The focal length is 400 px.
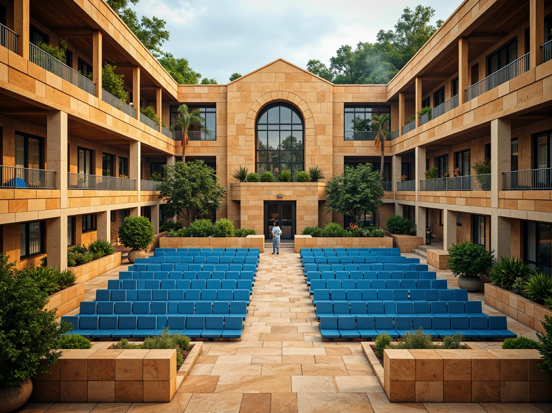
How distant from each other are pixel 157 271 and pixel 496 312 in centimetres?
1285

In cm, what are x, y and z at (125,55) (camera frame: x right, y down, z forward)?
(-909, -912, 2440)

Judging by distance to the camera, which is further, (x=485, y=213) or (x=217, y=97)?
(x=217, y=97)

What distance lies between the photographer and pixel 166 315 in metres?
11.7

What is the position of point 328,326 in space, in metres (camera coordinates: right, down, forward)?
(1.49, 3.39, 11.40)

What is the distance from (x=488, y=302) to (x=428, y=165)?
2156 cm

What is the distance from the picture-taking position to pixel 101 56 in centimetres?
2233

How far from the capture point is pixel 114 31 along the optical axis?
21834mm

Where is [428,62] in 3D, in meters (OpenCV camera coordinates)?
(9.55, -8.99, 25.32)

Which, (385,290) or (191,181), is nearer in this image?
(385,290)

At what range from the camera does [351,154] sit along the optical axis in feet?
121

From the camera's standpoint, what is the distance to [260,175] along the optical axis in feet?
120

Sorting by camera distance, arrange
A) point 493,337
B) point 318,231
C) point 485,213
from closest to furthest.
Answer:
point 493,337 < point 485,213 < point 318,231

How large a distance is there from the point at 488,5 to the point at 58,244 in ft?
68.6

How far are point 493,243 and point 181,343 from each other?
14.3 m

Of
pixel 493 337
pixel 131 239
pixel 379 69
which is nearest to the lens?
pixel 493 337

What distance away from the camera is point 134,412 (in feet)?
24.1

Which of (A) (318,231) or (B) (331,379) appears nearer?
(B) (331,379)

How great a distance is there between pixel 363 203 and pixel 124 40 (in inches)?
745

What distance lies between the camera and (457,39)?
69.3 ft

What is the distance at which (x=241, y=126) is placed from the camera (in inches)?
1428

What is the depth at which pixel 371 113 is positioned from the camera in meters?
38.1

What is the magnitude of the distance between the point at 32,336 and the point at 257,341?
5.50 m
